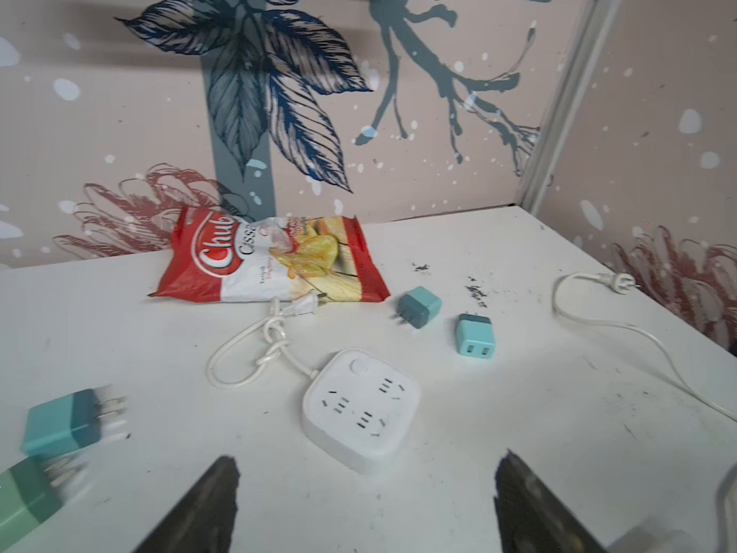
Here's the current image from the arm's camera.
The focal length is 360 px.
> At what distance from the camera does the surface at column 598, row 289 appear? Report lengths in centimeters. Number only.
58.5
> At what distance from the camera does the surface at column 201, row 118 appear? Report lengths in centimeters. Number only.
49.2
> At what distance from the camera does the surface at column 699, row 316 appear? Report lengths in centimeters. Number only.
58.1
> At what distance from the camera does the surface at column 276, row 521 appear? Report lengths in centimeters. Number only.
28.6
